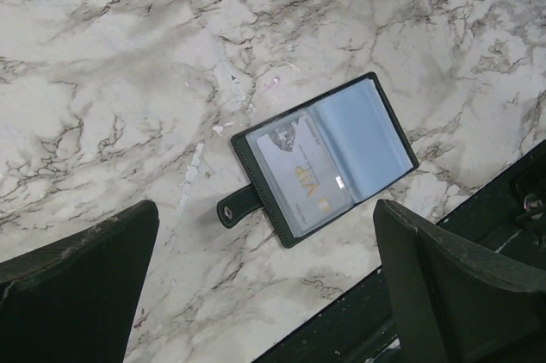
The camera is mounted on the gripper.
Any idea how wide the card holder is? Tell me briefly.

Something like 0.102 m.

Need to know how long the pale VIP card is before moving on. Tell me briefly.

It comes to about 0.086 m.

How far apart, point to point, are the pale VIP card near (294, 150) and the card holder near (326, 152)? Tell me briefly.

roughly 0.031 m

